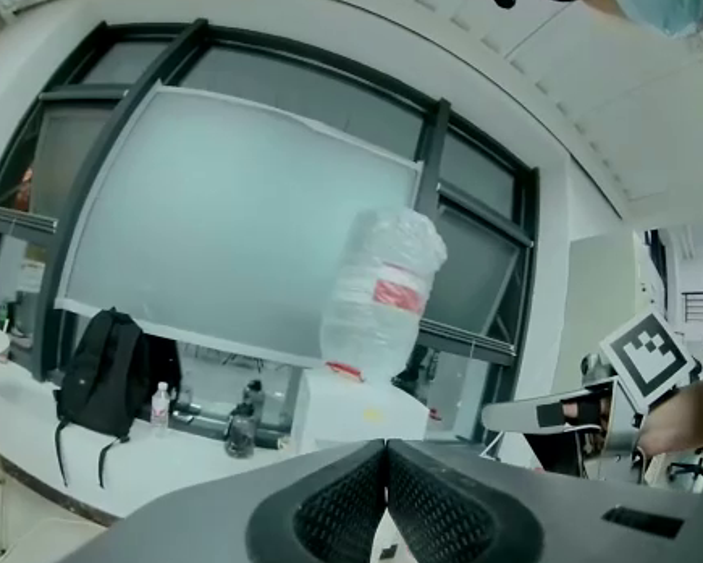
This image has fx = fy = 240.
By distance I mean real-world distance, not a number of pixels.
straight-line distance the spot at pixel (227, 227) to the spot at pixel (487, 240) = 5.2 ft
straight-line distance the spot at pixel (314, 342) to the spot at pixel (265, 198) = 2.5 ft
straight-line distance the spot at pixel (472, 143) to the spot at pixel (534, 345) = 5.2 ft
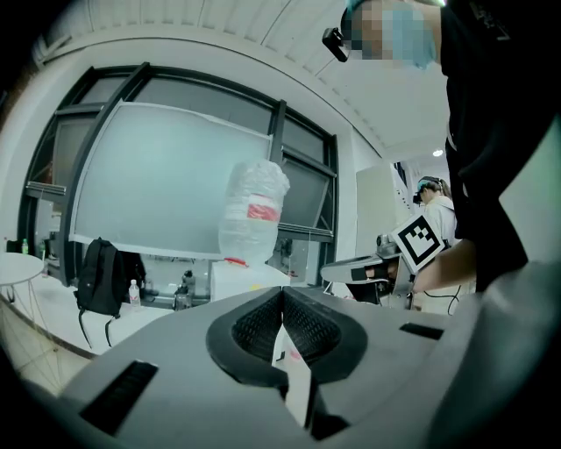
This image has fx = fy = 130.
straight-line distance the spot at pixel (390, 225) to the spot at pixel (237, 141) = 5.6 ft
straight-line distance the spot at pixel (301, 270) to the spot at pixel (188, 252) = 4.8 ft
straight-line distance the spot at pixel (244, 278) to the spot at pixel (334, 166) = 6.2 ft
